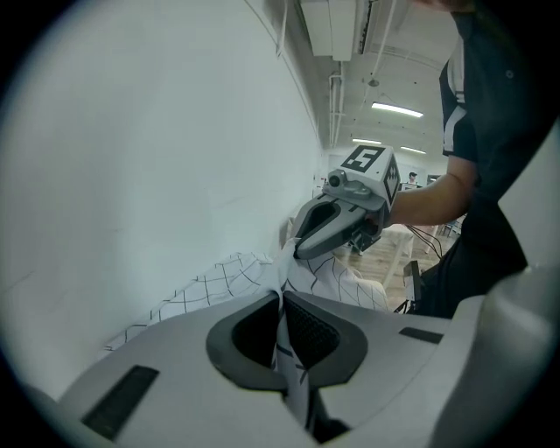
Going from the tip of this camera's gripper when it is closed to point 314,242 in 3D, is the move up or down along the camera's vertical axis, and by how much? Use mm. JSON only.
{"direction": "up", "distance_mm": 34}

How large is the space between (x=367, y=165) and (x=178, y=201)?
419 mm

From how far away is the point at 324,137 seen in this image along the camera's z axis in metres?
4.32

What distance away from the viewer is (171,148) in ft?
0.83

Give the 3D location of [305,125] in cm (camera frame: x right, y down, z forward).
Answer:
(38.1, -147.5, 165.9)

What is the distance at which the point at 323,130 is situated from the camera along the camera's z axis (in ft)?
12.43

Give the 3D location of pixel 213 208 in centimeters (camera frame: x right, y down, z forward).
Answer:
(-23.1, -5.9, 43.4)

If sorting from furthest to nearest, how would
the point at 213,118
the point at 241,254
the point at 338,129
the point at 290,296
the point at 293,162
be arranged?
the point at 338,129
the point at 293,162
the point at 241,254
the point at 213,118
the point at 290,296

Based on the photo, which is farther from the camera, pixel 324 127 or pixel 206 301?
pixel 324 127

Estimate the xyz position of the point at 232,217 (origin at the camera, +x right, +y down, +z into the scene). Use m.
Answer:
(-0.198, -0.034, 0.531)

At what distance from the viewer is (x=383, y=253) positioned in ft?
6.16

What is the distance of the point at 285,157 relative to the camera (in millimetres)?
1036

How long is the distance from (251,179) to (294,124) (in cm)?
102.2

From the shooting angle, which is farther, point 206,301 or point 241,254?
point 241,254

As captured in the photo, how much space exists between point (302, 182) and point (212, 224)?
5.168 feet

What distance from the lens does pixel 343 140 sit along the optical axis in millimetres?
4638

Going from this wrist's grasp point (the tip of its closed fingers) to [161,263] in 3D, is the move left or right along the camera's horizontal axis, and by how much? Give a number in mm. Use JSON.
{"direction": "left", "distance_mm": 315}

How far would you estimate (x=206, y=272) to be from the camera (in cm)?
38.3

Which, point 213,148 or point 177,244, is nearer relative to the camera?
point 177,244

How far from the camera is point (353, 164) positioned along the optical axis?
0.535 ft

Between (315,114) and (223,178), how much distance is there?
131.07 inches

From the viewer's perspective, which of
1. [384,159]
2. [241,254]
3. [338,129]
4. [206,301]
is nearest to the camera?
[384,159]

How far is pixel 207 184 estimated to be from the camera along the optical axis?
1.283 ft

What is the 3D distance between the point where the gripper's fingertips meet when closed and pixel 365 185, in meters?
0.15

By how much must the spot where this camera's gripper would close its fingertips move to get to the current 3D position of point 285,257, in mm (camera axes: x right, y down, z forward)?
(-2, -20, 24)

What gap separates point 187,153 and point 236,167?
22.8 centimetres

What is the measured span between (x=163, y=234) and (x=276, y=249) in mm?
885
